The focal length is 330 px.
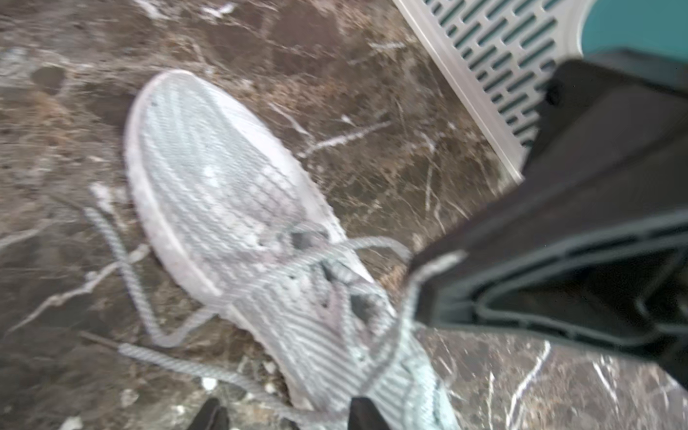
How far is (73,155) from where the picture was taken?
0.487 feet

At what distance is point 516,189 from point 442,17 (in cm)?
28.9

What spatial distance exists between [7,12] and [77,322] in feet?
0.523

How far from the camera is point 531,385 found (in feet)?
0.947

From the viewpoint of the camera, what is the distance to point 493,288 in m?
0.084

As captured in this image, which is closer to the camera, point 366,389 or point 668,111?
point 668,111

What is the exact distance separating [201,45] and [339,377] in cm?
20.8

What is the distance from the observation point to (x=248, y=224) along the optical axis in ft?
0.485

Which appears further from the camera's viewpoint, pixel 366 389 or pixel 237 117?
pixel 237 117

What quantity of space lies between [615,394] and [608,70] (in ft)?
1.163

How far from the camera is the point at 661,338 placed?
4.01 inches

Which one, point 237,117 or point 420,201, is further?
point 420,201

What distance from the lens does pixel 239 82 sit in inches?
8.58

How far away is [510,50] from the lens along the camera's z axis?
0.310 metres

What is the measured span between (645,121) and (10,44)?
25.6cm

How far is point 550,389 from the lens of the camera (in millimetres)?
300

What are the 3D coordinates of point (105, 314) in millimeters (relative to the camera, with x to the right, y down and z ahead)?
(-113, 44, 137)

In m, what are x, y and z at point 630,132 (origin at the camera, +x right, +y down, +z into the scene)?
(0.065, -0.018, 0.090)

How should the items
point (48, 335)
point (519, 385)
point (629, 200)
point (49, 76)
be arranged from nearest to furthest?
1. point (629, 200)
2. point (48, 335)
3. point (49, 76)
4. point (519, 385)

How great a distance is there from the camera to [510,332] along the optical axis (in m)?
0.093

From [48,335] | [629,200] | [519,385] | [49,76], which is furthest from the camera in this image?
[519,385]

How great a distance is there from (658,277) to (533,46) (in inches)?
10.12

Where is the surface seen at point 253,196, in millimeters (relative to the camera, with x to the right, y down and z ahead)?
(-47, -8, 161)
